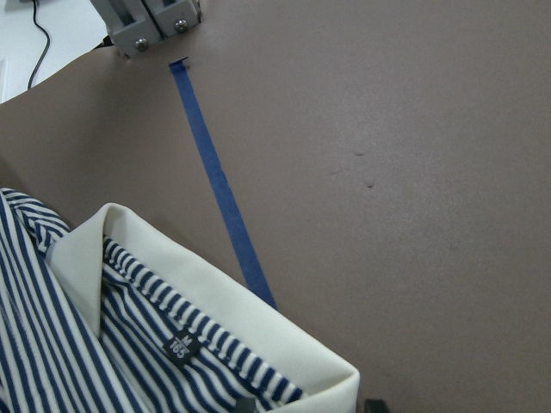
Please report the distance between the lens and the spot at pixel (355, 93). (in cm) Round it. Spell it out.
twenty-four centimetres
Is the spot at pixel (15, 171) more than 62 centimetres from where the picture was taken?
no
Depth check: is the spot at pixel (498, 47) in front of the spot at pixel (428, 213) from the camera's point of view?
no
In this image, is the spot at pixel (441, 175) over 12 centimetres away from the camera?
yes
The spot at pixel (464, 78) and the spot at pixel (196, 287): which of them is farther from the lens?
the spot at pixel (464, 78)
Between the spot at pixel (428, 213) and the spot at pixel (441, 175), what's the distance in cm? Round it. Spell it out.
two centimetres
